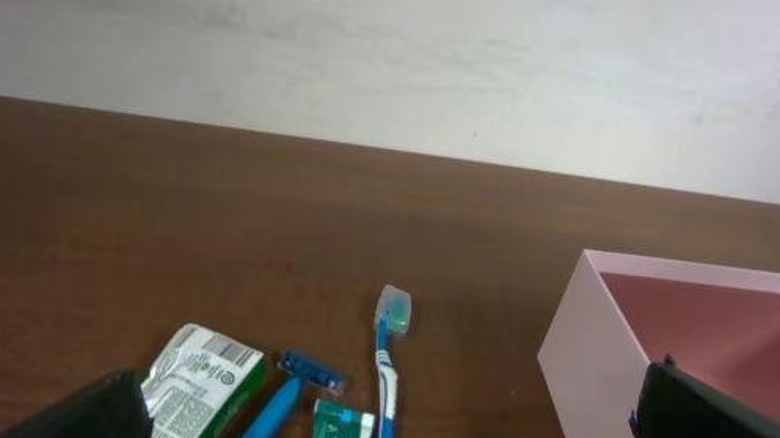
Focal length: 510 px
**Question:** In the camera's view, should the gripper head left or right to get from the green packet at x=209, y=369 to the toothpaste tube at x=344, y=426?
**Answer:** Right.

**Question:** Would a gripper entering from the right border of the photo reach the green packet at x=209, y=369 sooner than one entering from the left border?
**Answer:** No.

